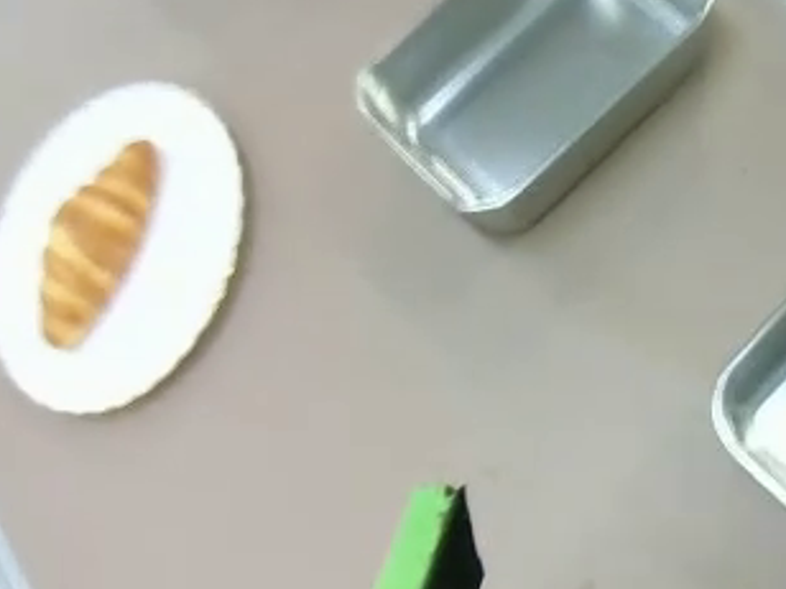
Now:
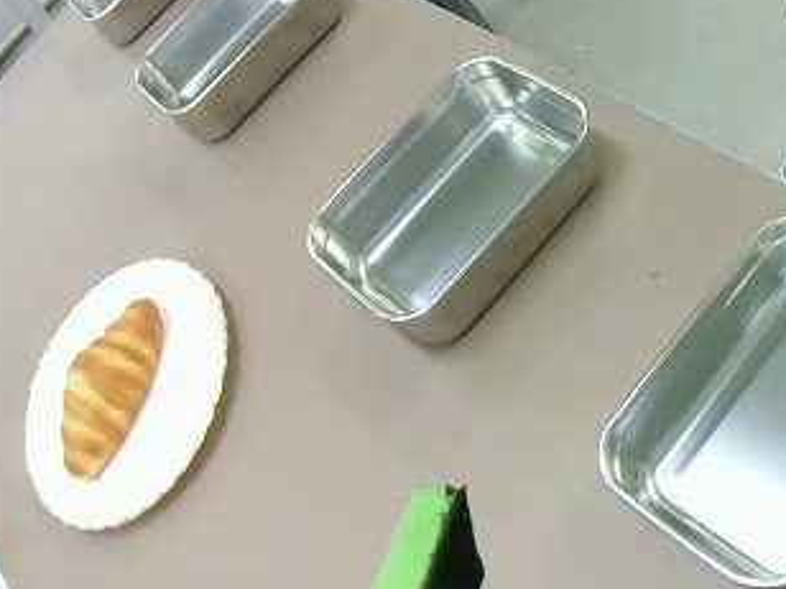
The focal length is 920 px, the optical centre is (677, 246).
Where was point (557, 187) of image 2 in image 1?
[668, 67]
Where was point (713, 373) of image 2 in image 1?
out of view
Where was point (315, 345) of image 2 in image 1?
[349, 213]
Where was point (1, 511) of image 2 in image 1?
out of view
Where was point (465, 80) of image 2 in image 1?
out of view
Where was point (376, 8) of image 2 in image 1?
out of view
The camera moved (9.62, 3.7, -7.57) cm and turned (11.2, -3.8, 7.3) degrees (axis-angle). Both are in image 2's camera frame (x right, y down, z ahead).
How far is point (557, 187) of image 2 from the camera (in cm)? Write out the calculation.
Same point in image 1: (668, 67)
Lens distortion: small
Without the rotation = (668, 67) rotated by (-11.2, 3.8, -7.3) degrees = (718, 247)
Shift in x = 718 - 557 = 161 px
Pixels from centre = 718 - 677 = 41 px
Depth = (focal length * move right - pixels from centre * move ahead) / shift = (920 * 9.62 - 41 * (-7.57)) / 161 = (8850.4 - (-310.37)) / 161 = 9160.77 / 161 = 56.9 cm
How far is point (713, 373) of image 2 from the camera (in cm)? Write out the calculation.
Same point in image 1: out of view, so can't triangulate
Depth by eye ~ 51.2 cm
